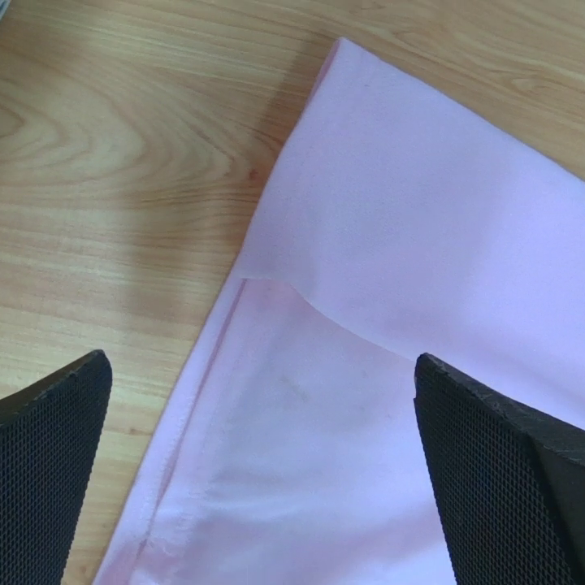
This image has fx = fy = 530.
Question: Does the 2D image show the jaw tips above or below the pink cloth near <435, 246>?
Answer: below

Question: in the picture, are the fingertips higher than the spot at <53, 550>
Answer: yes

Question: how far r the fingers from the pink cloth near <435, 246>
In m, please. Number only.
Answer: 0.12

